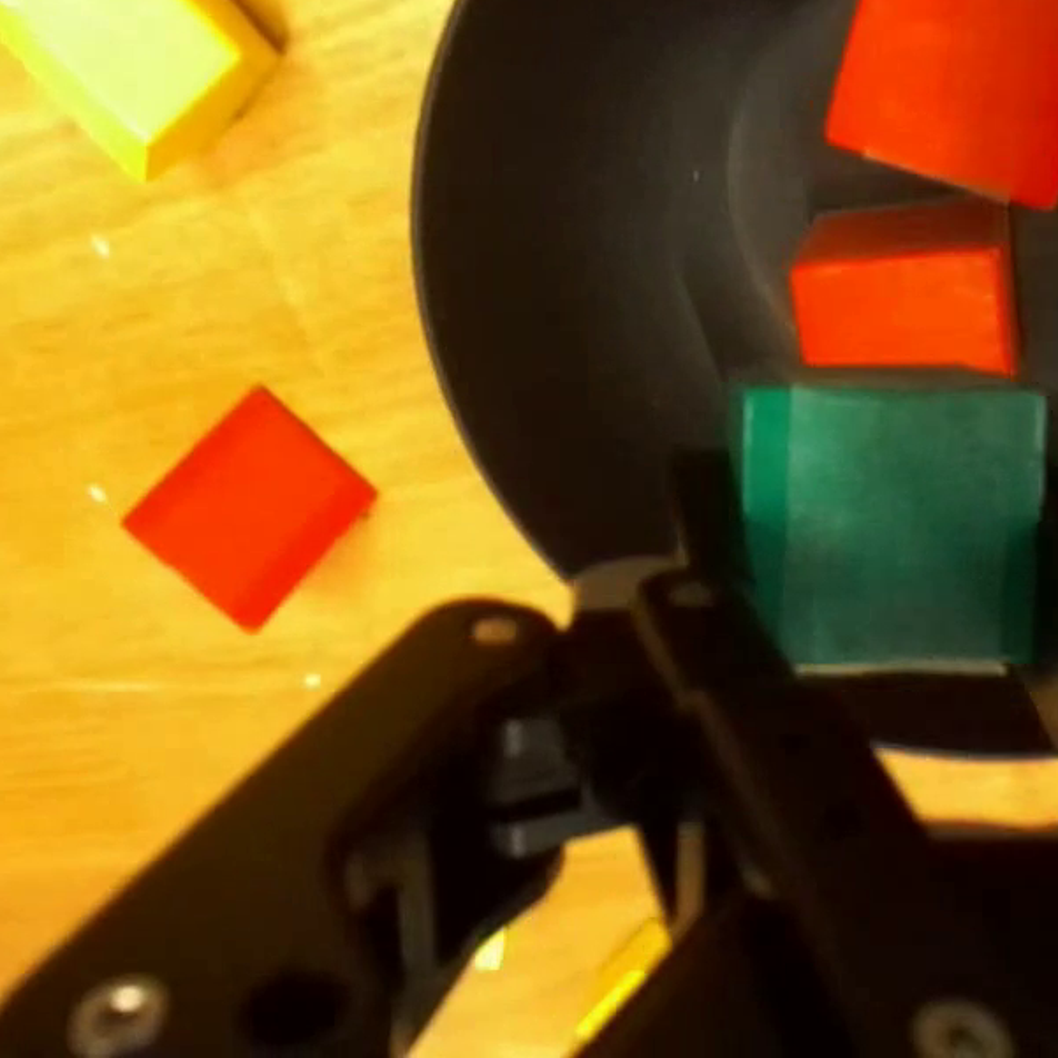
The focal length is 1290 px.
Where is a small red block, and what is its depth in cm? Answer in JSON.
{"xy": [898, 268], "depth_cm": 22.4}
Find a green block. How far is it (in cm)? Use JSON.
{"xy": [891, 462], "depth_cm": 14.4}
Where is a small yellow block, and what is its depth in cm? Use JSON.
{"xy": [124, 30], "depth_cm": 24.3}
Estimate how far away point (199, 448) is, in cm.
30.2
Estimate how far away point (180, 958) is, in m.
0.08
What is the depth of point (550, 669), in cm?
11.8
